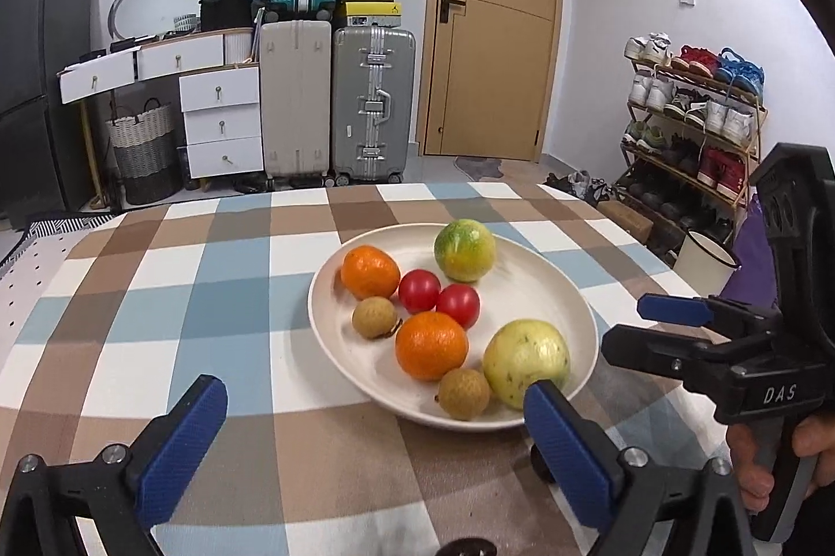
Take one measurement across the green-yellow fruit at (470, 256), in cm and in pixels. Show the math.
True span: about 5.5 cm
Endpoints: (444, 227), (486, 274)
Span in pixels = sqrt((486 - 444)^2 + (274 - 227)^2) = 63 px
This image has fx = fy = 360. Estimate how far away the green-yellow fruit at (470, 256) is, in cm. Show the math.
Depth = focal length * true span / span in pixels = 360 * 5.5 / 63 = 31.4 cm
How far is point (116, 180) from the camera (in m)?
1.665
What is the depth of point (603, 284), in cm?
34.8
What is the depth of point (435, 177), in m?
2.063
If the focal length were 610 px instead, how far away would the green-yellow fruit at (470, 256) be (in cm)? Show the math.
Depth = focal length * true span / span in pixels = 610 * 5.5 / 63 = 53.3 cm
